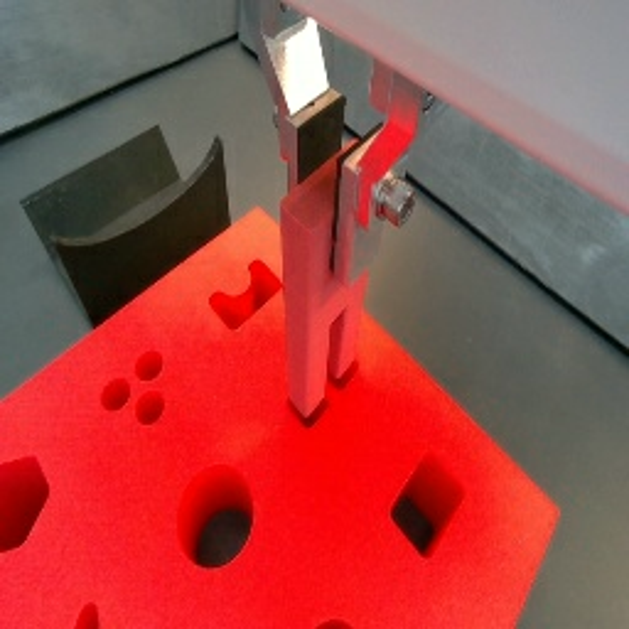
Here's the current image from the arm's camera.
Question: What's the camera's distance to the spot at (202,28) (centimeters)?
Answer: The depth is 46.7 centimeters.

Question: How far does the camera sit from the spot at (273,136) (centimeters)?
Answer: 40.6 centimeters from the camera.

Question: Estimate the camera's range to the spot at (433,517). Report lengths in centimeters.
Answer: The spot at (433,517) sits about 21.6 centimeters away.

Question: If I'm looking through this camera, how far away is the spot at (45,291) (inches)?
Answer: 11.6 inches from the camera.

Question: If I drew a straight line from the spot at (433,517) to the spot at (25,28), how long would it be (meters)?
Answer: My estimate is 0.470 meters.

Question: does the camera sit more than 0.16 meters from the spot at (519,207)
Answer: Yes

